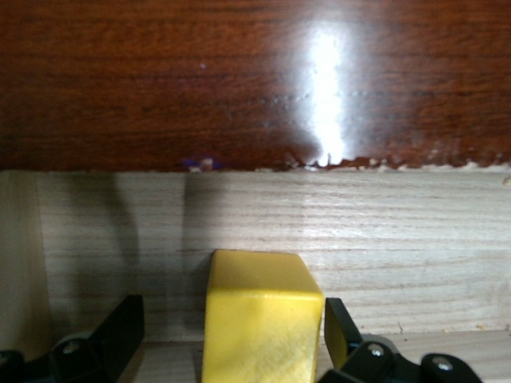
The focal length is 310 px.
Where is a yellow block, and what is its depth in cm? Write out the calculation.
Pixel: (265, 302)
Opposite edges: (206, 315), (319, 322)
Size in the image = √((319 − 206)² + (322 − 315)²) = 113 px
True size ≈ 4.9 cm
Distance = focal length × true size ÷ size in the image = 310 × 4.9 ÷ 113 = 13.4 cm
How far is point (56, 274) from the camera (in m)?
0.164
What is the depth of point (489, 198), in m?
0.180
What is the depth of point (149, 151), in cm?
7.6
